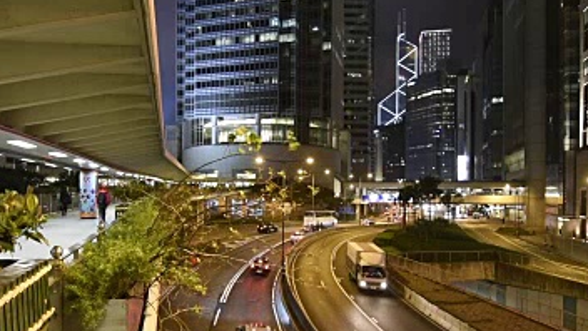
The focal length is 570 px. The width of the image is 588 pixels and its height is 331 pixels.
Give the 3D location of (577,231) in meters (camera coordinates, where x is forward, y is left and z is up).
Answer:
(59.12, -28.35, -6.77)

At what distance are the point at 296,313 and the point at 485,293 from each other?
2093 centimetres

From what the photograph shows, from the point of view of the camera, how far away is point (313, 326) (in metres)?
23.8

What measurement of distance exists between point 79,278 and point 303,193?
226 feet

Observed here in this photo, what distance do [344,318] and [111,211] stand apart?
11771mm

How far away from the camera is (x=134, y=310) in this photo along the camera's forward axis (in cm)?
503

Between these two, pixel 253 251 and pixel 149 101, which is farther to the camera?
pixel 253 251

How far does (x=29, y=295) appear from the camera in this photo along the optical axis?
11.0 feet

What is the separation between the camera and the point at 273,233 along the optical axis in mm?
64582

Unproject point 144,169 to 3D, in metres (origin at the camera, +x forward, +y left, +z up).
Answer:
(34.78, 9.36, -0.28)

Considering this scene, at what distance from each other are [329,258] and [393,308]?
15.8m

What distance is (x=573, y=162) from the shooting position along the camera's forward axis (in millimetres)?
61369

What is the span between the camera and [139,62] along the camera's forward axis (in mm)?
7267

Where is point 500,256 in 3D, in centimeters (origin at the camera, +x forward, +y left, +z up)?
(4060, -1435, -645)

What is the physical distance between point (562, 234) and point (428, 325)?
44.0m

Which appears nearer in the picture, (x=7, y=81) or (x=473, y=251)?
(x=7, y=81)

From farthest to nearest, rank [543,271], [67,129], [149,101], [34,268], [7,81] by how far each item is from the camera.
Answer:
1. [543,271]
2. [67,129]
3. [149,101]
4. [7,81]
5. [34,268]

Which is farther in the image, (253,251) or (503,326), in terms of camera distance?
(253,251)

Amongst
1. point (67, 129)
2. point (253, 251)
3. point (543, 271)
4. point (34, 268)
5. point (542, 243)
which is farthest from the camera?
point (542, 243)

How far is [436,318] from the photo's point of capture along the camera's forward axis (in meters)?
26.3

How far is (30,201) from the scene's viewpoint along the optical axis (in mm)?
4482

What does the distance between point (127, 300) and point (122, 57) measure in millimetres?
3442

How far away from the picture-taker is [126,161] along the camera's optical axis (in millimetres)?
26838
